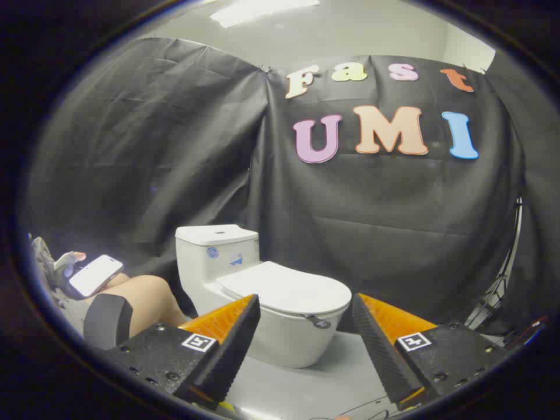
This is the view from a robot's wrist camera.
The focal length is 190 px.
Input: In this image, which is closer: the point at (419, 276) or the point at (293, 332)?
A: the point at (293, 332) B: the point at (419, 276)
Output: A
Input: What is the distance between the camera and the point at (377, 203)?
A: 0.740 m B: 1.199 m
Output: A
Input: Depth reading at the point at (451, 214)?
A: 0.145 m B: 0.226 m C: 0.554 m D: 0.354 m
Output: C
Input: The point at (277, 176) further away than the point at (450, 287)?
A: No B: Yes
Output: B
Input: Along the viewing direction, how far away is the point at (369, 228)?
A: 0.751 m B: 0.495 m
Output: A
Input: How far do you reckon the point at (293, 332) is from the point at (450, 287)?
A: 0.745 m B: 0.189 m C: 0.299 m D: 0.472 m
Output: A
